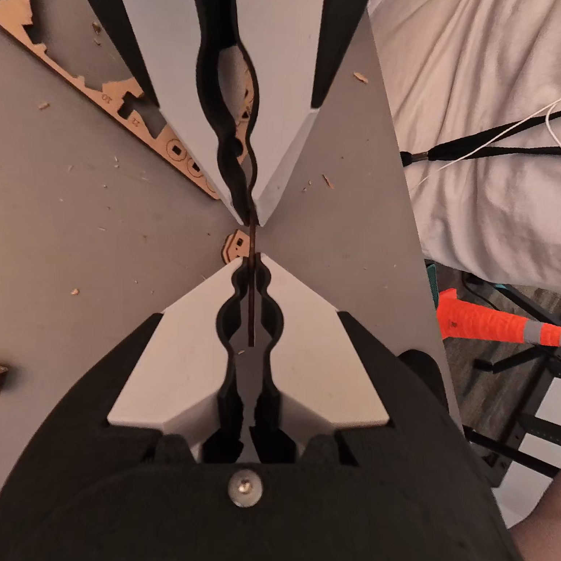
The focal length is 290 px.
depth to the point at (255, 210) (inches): 5
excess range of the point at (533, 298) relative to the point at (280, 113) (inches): 109
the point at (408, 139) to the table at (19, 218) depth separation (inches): 9
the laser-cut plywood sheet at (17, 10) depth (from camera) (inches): 4
